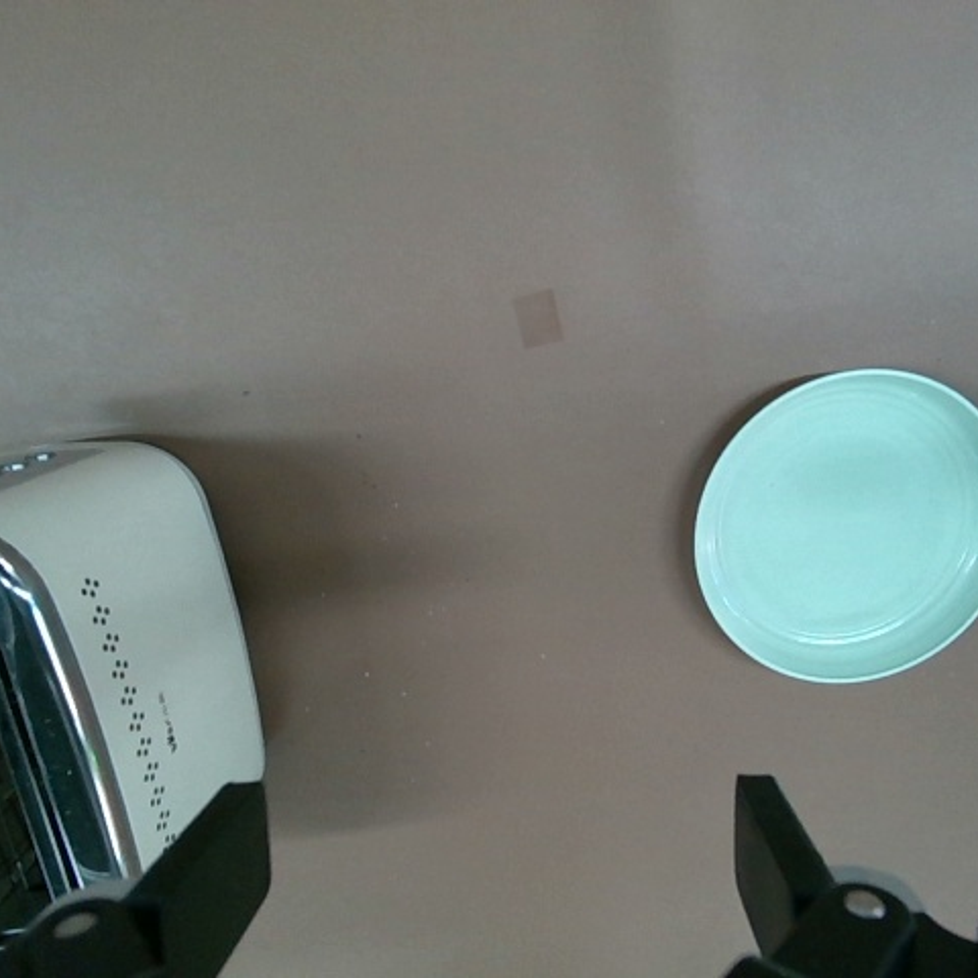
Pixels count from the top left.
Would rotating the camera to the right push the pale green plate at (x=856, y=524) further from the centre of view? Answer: no
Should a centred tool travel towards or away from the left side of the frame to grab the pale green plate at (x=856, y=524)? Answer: away from
